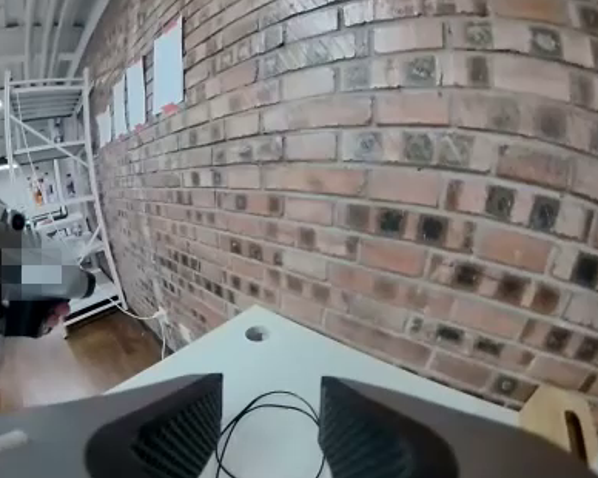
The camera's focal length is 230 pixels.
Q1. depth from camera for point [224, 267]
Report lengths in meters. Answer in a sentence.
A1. Along the camera's viewing axis, point [224, 267] is 0.687 m out.

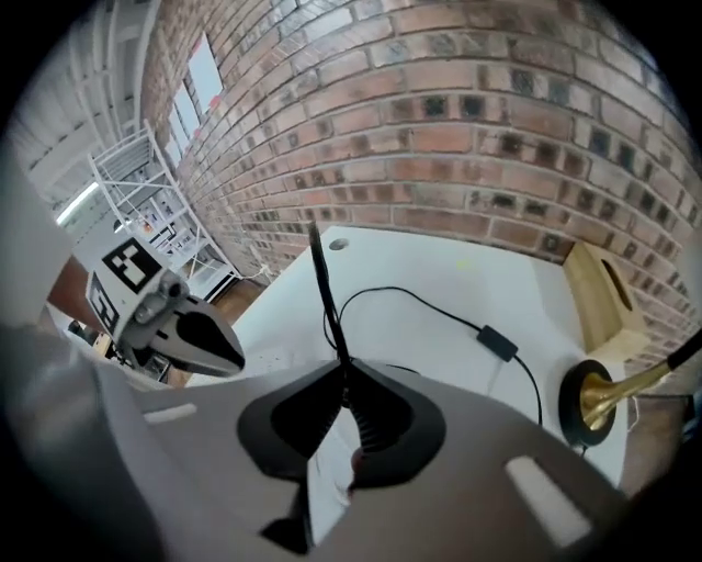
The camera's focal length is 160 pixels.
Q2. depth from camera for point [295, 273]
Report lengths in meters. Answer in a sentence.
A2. Along the camera's viewing axis, point [295, 273] is 0.406 m out.

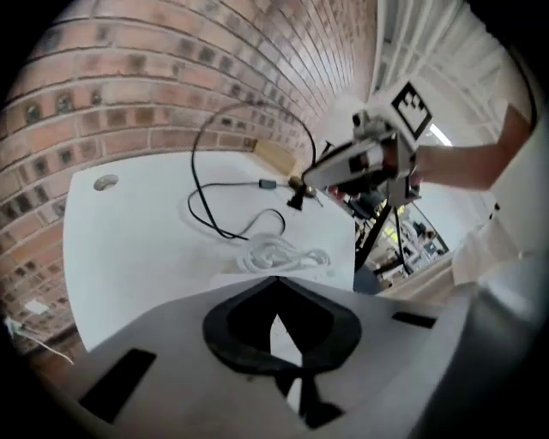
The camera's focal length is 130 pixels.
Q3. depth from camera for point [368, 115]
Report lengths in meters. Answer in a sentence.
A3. Along the camera's viewing axis, point [368, 115] is 0.127 m out.

